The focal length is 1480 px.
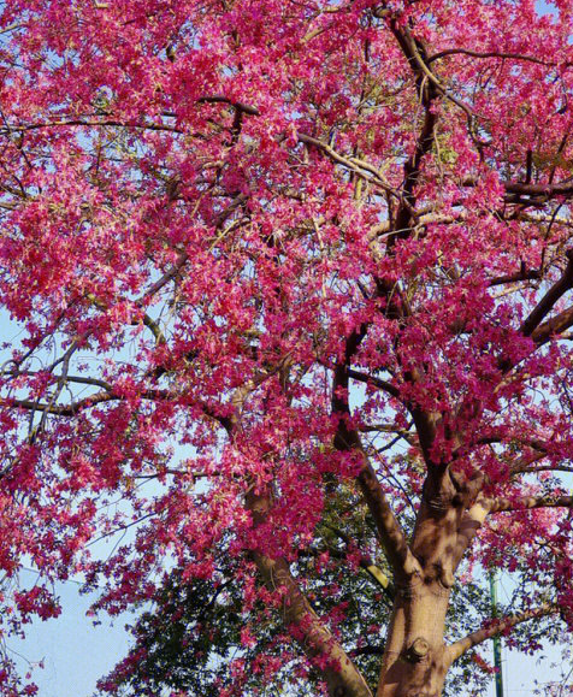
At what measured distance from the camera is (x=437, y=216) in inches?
582

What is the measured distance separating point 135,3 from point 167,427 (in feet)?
13.4

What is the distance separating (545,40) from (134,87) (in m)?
4.30

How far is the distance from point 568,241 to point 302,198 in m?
4.46

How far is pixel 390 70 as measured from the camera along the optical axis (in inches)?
640

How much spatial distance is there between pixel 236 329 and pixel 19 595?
322 centimetres

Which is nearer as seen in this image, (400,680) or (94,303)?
(94,303)

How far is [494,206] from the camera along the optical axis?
1435 centimetres

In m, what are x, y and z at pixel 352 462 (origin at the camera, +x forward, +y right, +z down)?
(14.07, 0.63, 1.09)

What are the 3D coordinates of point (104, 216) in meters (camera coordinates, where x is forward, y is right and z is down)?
(12.43, -1.52, -1.11)

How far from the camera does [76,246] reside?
12.2 m

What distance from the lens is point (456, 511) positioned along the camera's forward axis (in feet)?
54.8

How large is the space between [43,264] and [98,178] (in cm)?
244

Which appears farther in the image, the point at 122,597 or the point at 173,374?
the point at 122,597

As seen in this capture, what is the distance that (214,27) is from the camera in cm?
1390

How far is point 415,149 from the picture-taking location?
15657mm

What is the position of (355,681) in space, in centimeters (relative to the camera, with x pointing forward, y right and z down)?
(1606, 75, 362)

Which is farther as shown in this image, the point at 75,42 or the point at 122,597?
the point at 122,597

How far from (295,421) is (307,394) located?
2.06 metres

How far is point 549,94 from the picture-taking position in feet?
50.1

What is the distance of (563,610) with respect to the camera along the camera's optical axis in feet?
49.7
